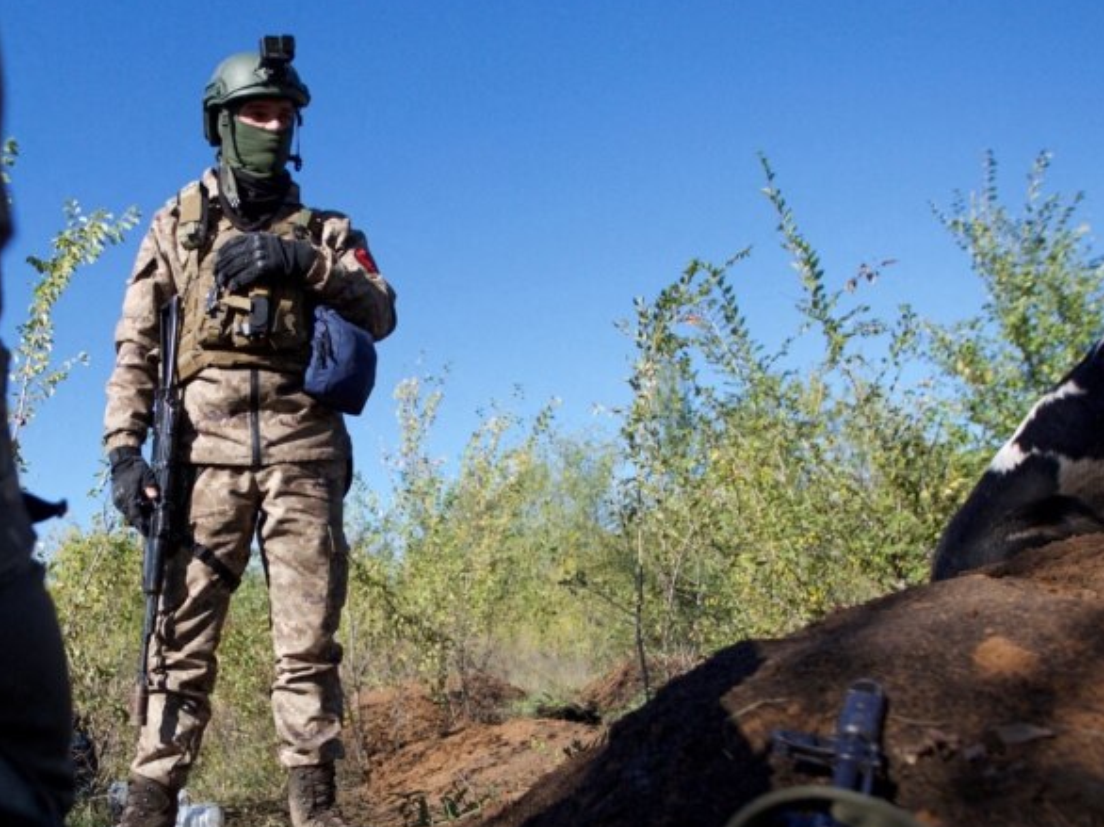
**Question:** What's the depth to the soldier's combat helmet (m)? Round it. Tell me briefly.
**Answer:** It's 2.9 m away.

**Question:** Quick one: depth of the camouflage trousers at (x=294, y=611) (m)? Round it. Tell me briefly.
**Answer:** It's about 2.9 m away.

**Question:** Tell me the distance between the camera and the machine gun at (x=166, y=490). [m] Round it. Tell me briefly.
**Answer:** Maybe 2.9 m.

**Question:** So how far away from us is the point at (x=164, y=622) in this picture (m)? Round it. Tell me briefly.
**Answer:** Roughly 2.9 m.

**Question:** Check which of the point at (x=820, y=441) and the point at (x=283, y=296) is farther from the camera. Tell me briefly.
**Answer:** The point at (x=820, y=441) lies farther out.

**Question:** From this vantage point, how far off is the point at (x=828, y=411) (m)? Round it. Tell me briefly.
**Answer:** The point at (x=828, y=411) sits about 3.9 m away.

**Question:** How far is the camouflage trousers at (x=294, y=611) to the soldier's combat helmet at (x=247, y=87) (m)? Round it. Tell me briefly.
**Answer:** It comes to 1.1 m.

